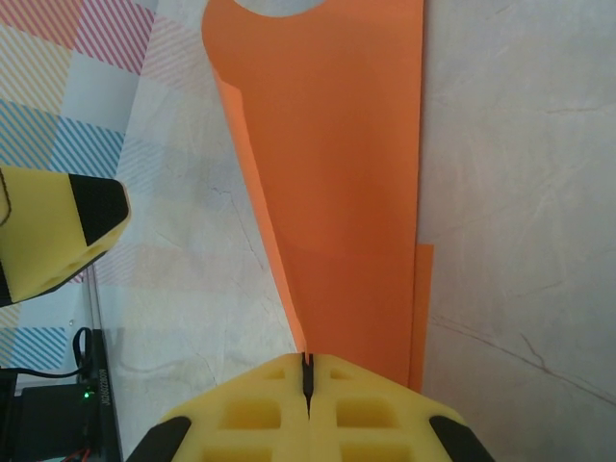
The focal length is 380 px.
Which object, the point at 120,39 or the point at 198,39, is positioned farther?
the point at 120,39

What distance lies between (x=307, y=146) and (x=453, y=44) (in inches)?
2.15

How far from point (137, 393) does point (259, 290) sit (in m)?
0.188

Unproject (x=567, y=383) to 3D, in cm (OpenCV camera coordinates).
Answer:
(5.1, 2.9, 7.2)

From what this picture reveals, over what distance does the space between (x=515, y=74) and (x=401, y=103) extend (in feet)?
0.106

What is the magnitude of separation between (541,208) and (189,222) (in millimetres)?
215

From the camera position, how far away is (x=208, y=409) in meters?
0.065

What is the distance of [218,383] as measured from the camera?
18.7cm

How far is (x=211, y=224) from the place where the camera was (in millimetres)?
222

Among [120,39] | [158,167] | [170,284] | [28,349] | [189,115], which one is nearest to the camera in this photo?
[170,284]

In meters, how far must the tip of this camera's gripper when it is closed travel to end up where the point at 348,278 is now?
0.033

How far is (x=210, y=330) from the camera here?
0.202m

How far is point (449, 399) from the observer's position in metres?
0.090

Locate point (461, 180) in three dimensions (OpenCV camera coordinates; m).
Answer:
(0.041, -0.013, 0.097)

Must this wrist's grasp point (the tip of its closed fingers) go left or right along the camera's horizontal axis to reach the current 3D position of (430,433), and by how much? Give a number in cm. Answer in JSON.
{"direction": "right", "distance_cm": 1.8}

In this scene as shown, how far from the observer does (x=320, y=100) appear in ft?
0.440

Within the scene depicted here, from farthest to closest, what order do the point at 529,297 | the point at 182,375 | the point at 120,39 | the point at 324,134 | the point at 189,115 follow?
the point at 120,39, the point at 189,115, the point at 182,375, the point at 324,134, the point at 529,297

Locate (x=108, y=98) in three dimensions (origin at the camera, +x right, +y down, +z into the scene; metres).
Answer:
(-0.263, -0.180, 0.506)

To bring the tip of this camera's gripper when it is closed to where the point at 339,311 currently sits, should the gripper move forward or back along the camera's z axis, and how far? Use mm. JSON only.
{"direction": "forward", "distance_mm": 22}

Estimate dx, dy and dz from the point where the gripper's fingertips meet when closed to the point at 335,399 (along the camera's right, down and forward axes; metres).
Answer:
(0.004, -0.005, -0.024)

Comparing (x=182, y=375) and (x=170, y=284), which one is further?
(x=170, y=284)

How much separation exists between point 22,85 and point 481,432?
1.920 ft

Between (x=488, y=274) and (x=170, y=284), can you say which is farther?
(x=170, y=284)

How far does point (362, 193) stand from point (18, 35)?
1.734 ft

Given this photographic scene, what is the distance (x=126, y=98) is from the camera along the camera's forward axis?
0.513 metres

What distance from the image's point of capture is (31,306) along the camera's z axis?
0.577 m

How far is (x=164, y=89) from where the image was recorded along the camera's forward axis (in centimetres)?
36.7
